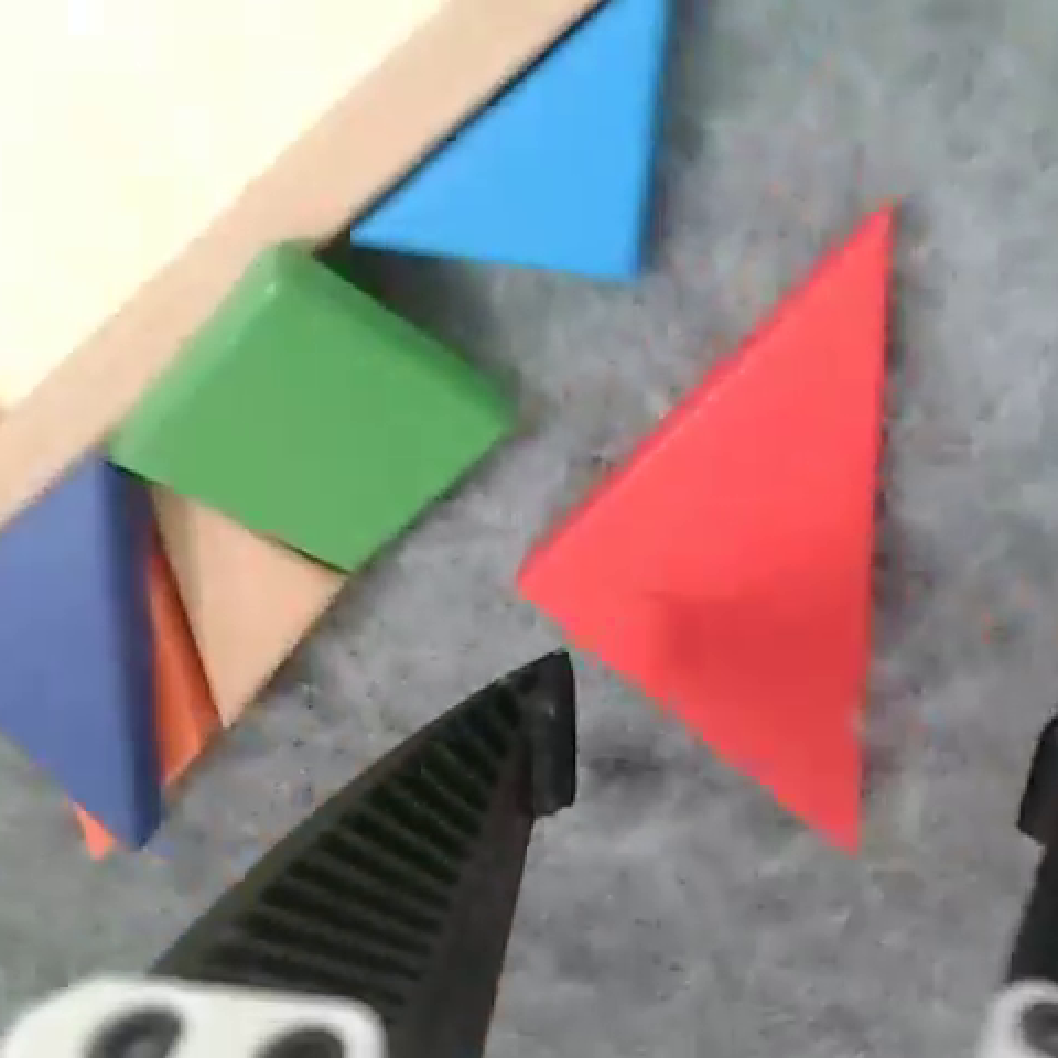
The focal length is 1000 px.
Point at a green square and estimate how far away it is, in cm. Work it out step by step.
Location: (303, 406)
Edge pixels: (192, 338), (421, 510)
Size in the image = √((421 − 192)² + (510 − 338)²) = 286 px
Real size ≈ 3.6 cm
Depth = focal length × real size / size in the image = 1000 × 3.6 / 286 = 12.6 cm
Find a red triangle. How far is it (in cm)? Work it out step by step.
Location: (752, 554)
Edge pixels: (575, 513), (872, 529)
Size in the image = √((872 − 575)² + (529 − 513)²) = 297 px
Real size ≈ 4.1 cm
Depth = focal length × real size / size in the image = 1000 × 4.1 / 297 = 13.8 cm
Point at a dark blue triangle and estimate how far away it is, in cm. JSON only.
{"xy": [40, 629], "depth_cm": 14.0}
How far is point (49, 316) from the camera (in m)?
0.130
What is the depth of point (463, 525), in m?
0.146
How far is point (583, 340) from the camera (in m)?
0.132
